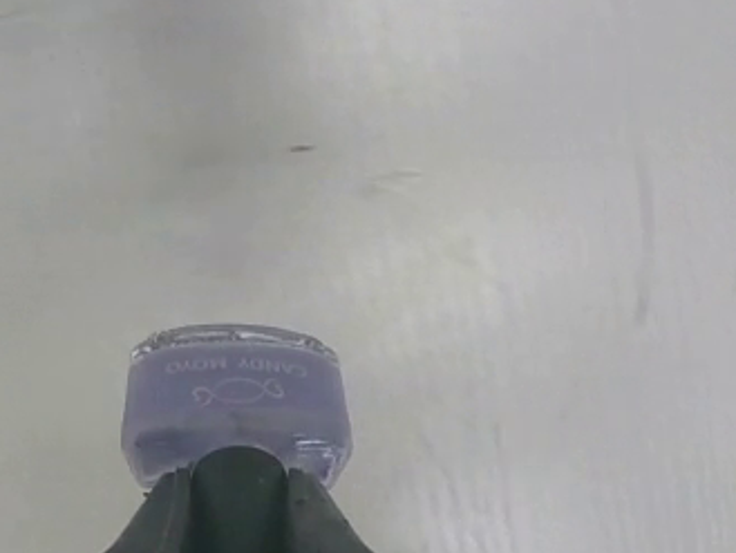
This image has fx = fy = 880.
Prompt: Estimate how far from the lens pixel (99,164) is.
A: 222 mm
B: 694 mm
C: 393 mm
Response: A

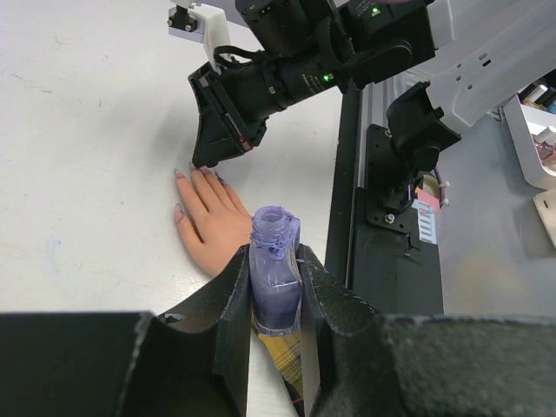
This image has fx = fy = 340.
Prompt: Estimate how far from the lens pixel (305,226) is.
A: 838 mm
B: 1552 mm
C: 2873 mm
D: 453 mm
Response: D

